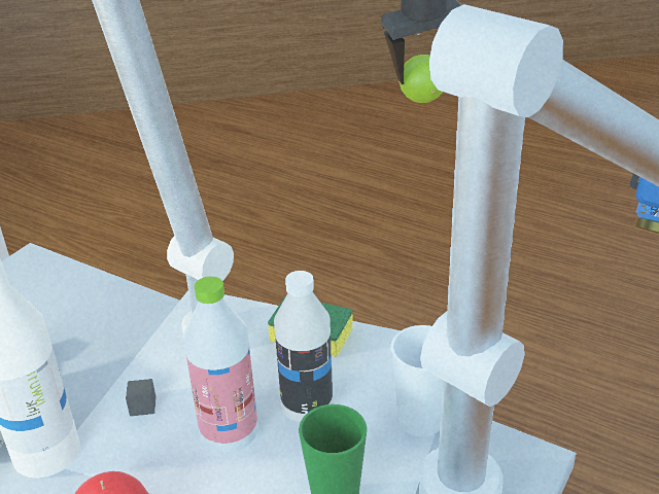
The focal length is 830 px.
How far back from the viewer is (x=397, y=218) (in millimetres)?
2651

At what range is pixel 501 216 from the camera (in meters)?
0.661

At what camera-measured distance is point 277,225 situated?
263.7cm

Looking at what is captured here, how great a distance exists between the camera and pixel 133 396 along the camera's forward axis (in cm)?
98.5

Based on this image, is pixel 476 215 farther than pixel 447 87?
Yes

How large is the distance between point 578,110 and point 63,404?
61.8 cm

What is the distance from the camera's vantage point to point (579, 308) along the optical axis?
2259 millimetres

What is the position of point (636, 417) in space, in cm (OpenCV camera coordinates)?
(71.1, 39.4, 192.9)

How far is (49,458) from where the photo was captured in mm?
915

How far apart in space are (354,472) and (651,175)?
1.304ft

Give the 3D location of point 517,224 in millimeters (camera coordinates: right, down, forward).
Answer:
(587, -69, 2603)

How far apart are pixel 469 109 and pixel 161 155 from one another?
15.97 inches

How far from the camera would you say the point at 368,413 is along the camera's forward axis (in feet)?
3.259

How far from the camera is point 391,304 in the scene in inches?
90.41

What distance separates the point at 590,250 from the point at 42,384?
1943 millimetres

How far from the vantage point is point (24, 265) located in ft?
4.155

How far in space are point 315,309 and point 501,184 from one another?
1.076 feet

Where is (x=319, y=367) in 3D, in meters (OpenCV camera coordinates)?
(-0.011, 0.137, 0.941)

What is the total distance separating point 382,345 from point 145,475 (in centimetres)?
34.6
